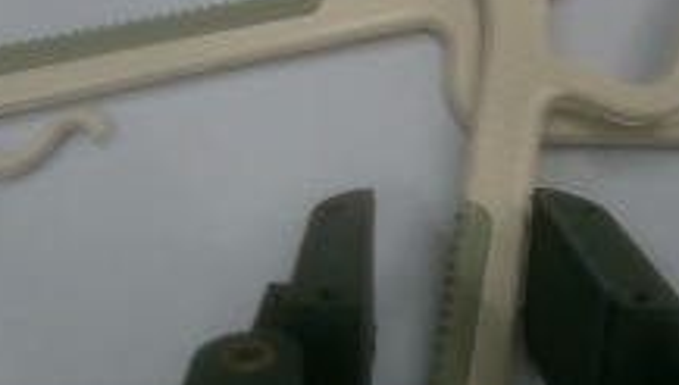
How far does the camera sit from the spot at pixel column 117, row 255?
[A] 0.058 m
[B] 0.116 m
B
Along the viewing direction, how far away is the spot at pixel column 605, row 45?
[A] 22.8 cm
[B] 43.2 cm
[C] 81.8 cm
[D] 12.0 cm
D
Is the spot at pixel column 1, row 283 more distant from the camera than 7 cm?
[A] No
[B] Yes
B
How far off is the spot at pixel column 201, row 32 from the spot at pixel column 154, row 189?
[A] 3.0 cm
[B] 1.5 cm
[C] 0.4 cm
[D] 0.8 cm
A
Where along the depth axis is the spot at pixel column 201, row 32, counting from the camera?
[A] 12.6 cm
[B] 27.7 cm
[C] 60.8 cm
A
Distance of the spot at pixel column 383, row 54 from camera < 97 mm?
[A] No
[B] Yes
A
